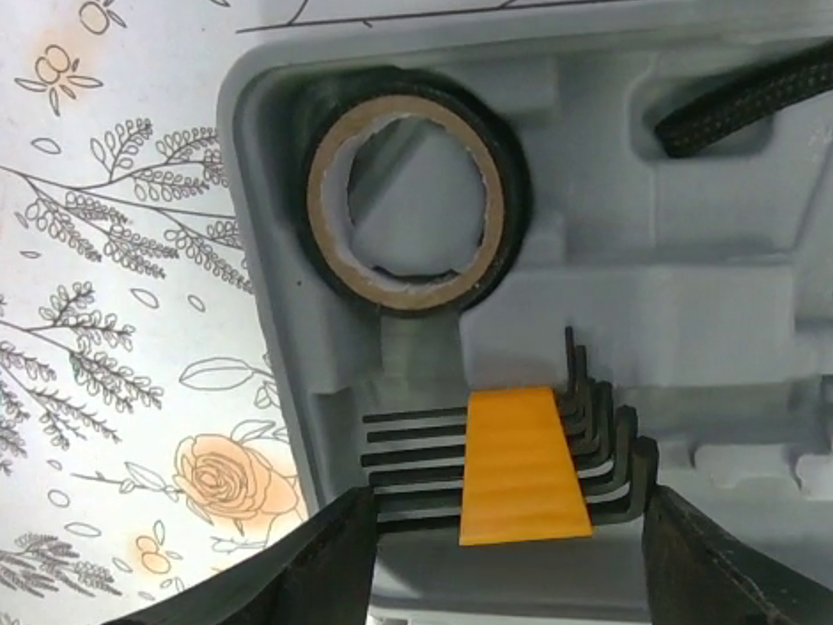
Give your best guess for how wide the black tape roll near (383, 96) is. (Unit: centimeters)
Maybe 4.1 centimetres.
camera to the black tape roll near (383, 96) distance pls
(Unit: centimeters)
12.0 centimetres from the camera.
